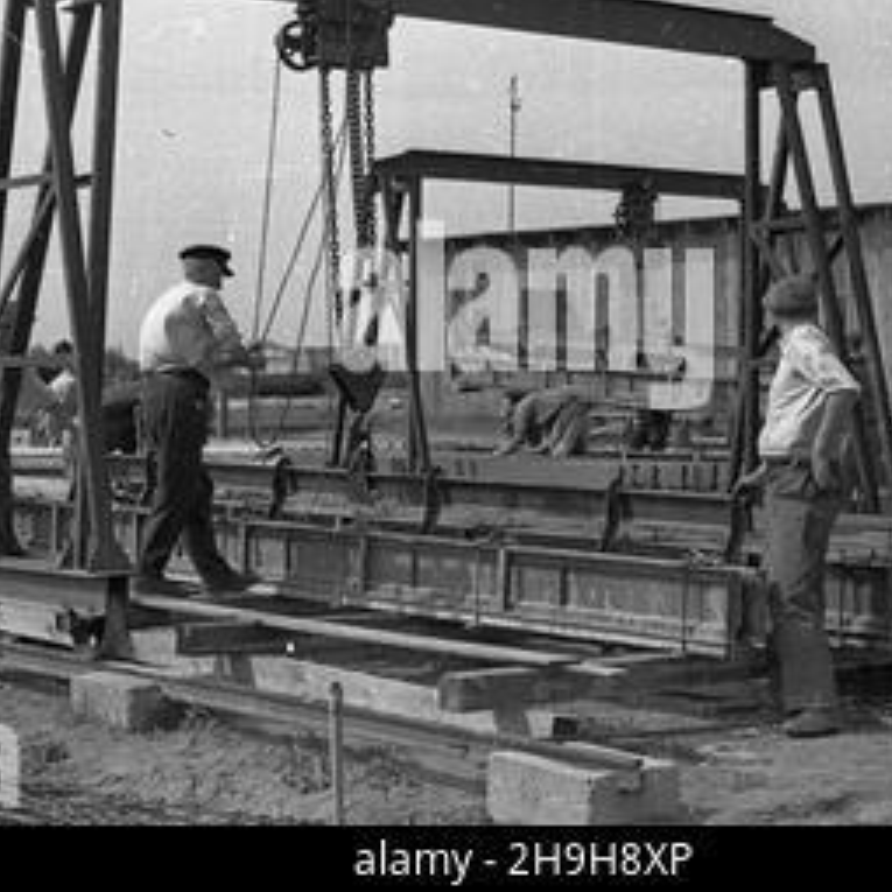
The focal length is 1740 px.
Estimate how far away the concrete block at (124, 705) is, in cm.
696.5
